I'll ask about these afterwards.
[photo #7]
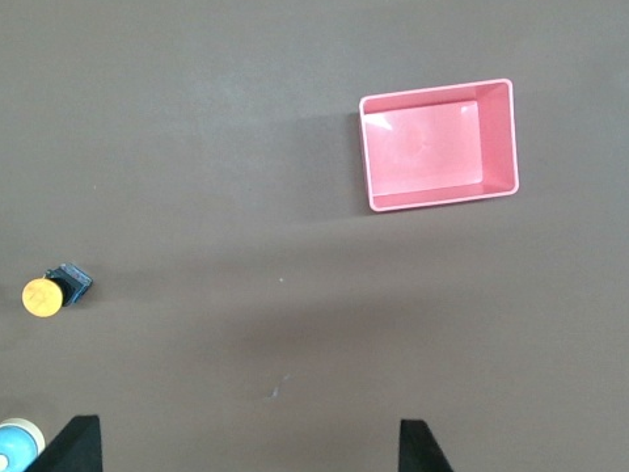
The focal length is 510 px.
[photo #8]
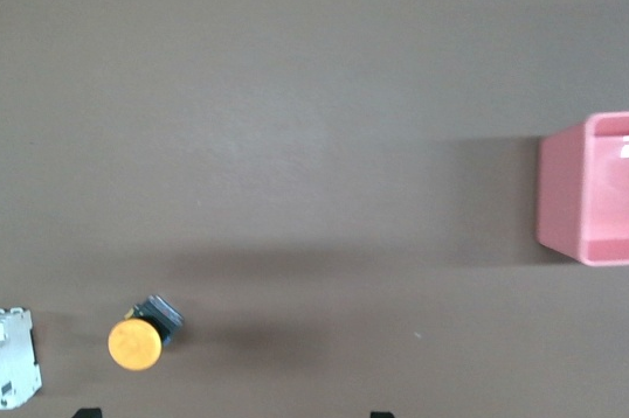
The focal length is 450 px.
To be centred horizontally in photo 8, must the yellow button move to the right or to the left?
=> Right
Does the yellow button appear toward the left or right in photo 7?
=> Left
